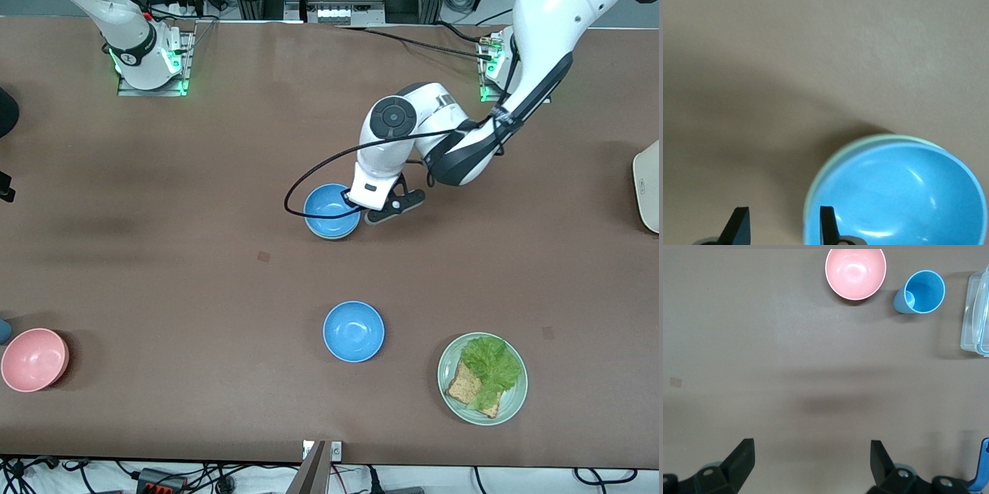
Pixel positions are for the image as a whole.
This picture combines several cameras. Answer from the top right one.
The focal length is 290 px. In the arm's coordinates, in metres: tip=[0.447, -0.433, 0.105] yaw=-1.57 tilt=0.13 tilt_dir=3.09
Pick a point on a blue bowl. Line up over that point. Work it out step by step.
Blue bowl: at (899, 202)
Where the gripper would land: (792, 153)
Offset right in the image ≈ 0.095 m
Offset up in the image ≈ -0.041 m
Image right, in the arm's axes = (cos(yaw), sin(yaw)) = (cos(-1.57), sin(-1.57)) = (0.001, -1.000)
Image up, in the arm's axes = (-sin(yaw), cos(yaw)) = (1.000, 0.001)
Move = offset right · image right + offset up · image up = 0.095 · (0.001, -1.000) + (-0.041) · (1.000, 0.001) = (-0.041, -0.095) m
New position = tip + move = (0.447, -0.433) + (-0.041, -0.095) = (0.406, -0.528) m
Length of the move = √((-0.041)² + (-0.095)²) = 0.103 m
Already lined up (within 0.02 m)? 0.103 ≥ 0.02, so no
